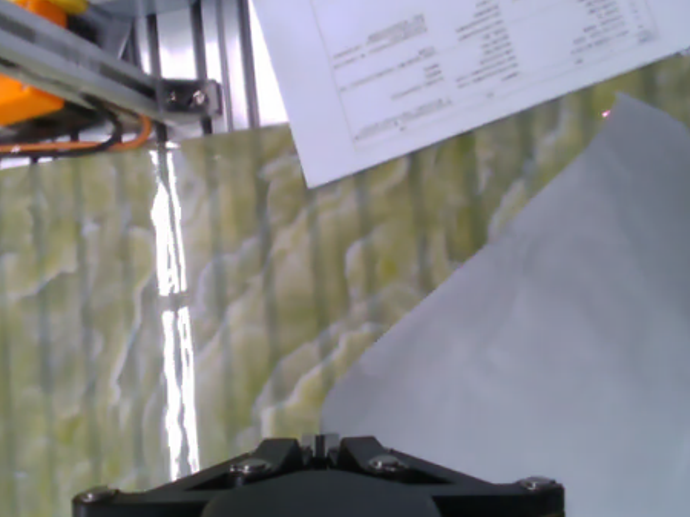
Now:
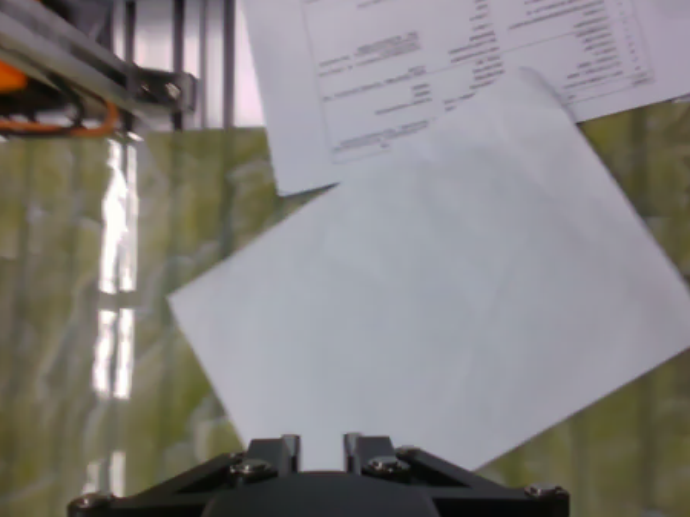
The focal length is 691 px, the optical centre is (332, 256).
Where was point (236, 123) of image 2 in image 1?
[261, 122]
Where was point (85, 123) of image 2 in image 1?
[123, 137]
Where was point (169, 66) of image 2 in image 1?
[193, 75]
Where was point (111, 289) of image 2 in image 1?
[166, 291]
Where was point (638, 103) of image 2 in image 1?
[645, 60]
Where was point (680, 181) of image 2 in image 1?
out of view
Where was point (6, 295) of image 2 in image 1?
[72, 305]
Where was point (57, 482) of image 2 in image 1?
[142, 476]
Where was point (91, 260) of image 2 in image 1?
[145, 265]
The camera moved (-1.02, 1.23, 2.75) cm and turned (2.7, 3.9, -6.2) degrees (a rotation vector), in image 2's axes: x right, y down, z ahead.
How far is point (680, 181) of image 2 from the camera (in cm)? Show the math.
Same point in image 1: out of view, so can't triangulate
Depth by eye ≈ 43.9 cm
